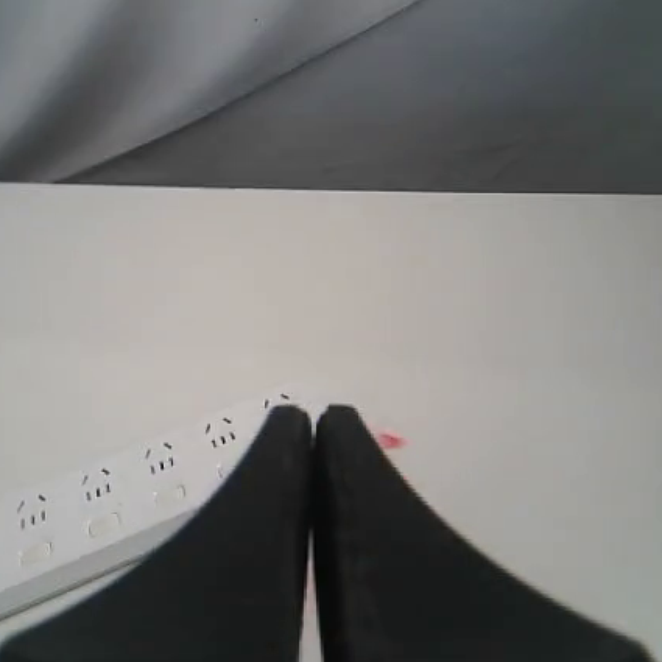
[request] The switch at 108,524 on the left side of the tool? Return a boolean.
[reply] True
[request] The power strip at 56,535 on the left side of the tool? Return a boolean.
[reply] True
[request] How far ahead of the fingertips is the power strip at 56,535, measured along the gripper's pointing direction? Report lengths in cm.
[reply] 29.1cm
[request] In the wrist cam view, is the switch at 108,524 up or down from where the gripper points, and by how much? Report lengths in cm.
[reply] Down by 22.8cm
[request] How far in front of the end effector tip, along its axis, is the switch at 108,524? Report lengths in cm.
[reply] 29.2cm
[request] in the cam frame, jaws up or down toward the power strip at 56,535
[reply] Down
